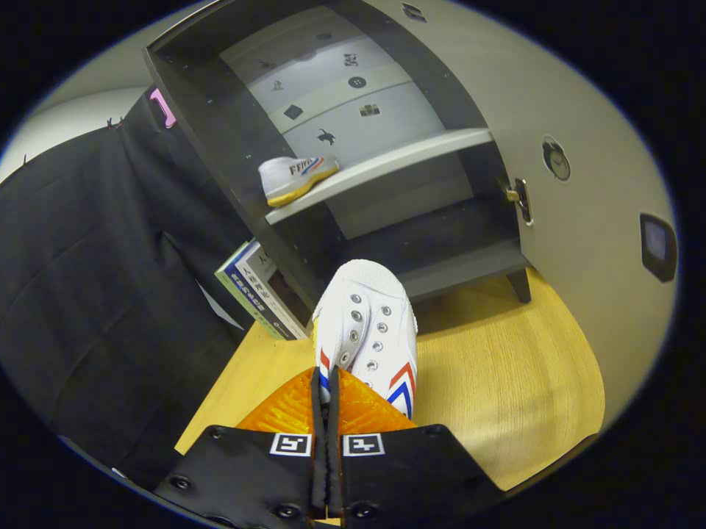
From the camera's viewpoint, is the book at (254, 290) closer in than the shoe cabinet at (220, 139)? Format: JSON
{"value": false}
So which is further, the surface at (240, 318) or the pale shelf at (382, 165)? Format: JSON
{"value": "surface at (240, 318)"}
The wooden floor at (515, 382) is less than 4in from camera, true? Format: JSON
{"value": false}
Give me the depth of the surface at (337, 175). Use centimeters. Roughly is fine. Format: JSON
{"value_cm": 33}
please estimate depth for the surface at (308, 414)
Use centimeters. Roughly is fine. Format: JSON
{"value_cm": 8}
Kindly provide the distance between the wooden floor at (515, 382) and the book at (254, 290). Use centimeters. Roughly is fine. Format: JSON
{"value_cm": 49}
